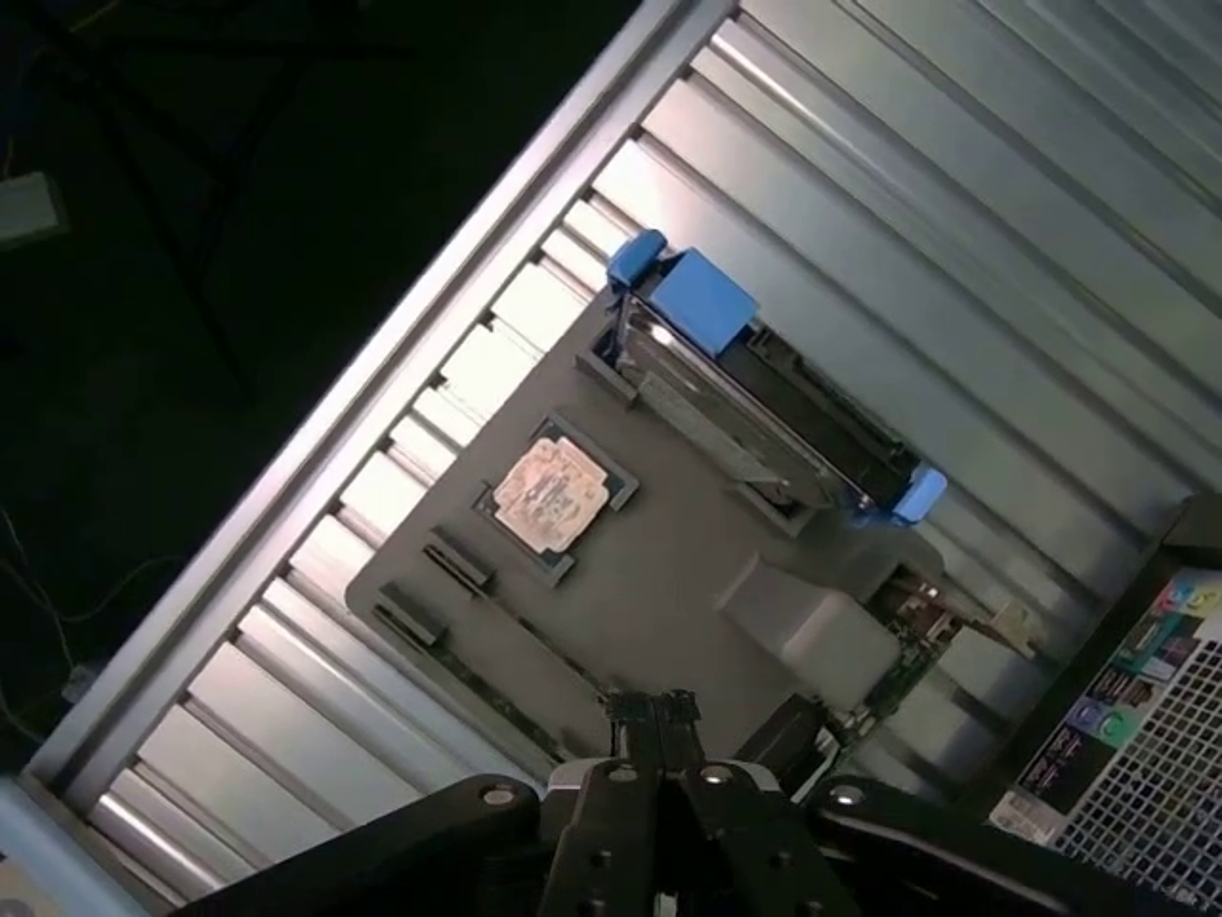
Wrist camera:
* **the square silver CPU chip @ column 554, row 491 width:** 44 mm
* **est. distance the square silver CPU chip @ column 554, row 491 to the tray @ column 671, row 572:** 69 mm
